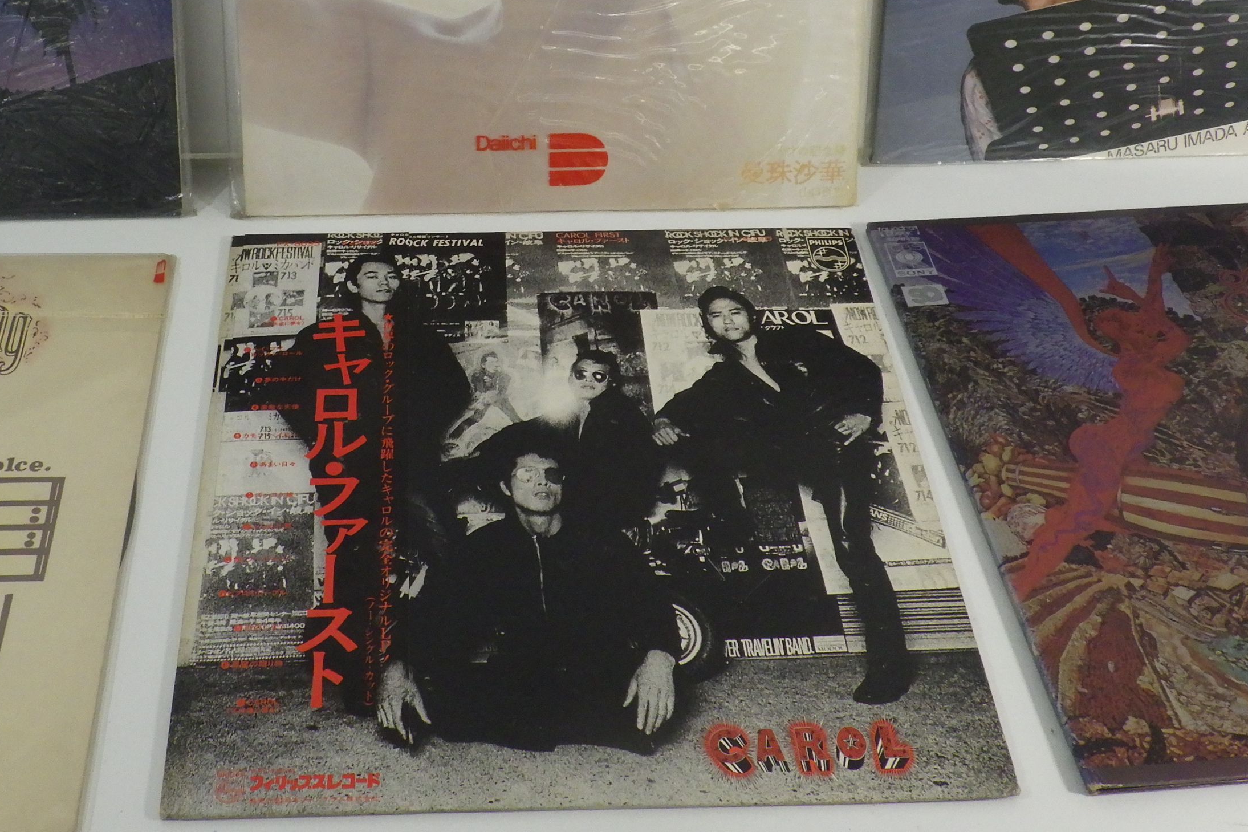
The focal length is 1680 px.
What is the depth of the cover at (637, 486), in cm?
73.5
